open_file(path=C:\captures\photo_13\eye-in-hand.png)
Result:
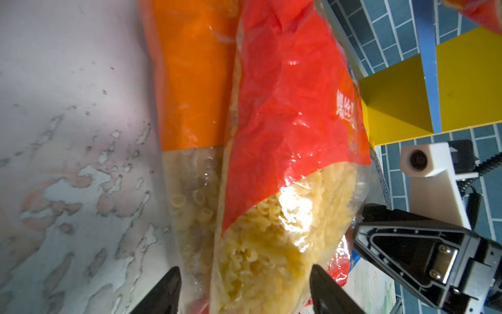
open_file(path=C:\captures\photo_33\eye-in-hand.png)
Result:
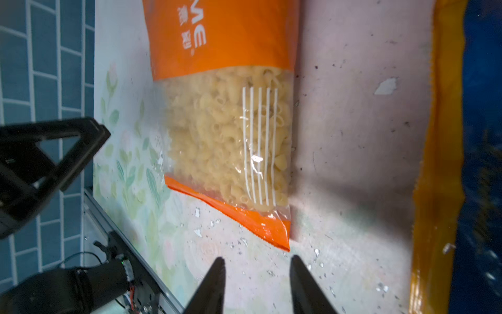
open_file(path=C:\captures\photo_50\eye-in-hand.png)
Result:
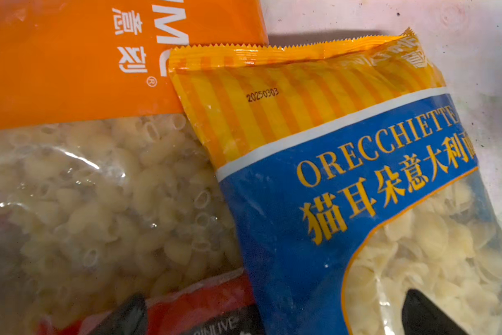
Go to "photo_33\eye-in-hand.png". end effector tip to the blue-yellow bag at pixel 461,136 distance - 118 mm
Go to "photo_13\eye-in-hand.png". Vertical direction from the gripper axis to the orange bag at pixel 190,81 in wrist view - up
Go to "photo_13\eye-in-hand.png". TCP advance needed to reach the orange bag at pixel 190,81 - 45 mm
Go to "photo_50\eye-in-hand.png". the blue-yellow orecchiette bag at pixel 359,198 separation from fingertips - 56 mm
